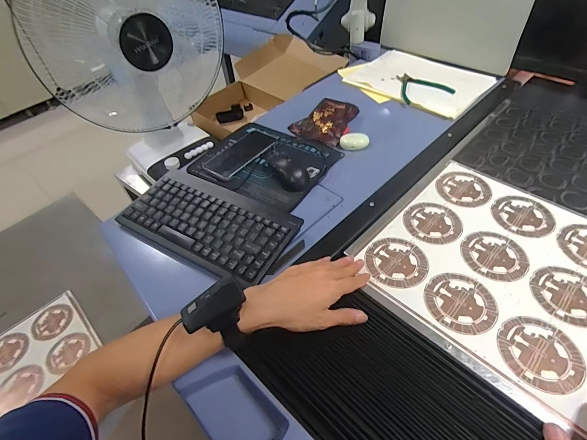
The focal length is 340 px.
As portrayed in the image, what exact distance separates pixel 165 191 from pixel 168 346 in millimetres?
316

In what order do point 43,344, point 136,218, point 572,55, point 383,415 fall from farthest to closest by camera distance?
point 572,55 > point 43,344 > point 136,218 > point 383,415

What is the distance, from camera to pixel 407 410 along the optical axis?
0.379 meters

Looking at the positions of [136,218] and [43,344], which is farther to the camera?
[43,344]

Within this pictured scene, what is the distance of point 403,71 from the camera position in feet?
2.926

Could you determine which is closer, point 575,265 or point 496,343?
point 496,343

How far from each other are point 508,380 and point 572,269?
0.675ft

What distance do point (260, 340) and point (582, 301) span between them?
42.5 centimetres

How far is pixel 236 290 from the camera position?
36.0 centimetres

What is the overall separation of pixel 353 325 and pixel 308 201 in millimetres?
249

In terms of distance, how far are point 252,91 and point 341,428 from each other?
1382 millimetres

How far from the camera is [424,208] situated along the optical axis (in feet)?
1.876

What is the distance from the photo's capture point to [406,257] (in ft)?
1.672

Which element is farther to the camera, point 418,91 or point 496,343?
point 418,91

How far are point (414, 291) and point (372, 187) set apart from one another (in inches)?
8.65

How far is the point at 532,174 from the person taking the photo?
612mm

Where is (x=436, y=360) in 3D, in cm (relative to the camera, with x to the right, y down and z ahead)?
(17.2, 16.8, 40.2)

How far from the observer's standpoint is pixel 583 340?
408mm

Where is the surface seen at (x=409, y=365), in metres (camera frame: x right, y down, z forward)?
(0.139, 0.174, 0.401)

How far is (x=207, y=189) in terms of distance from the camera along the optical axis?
2.002 feet

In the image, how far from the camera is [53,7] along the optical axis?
0.774 m

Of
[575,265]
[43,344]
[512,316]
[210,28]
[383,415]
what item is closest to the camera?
[383,415]

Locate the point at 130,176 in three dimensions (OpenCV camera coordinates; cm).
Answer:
(-55.6, -14.9, 114.8)
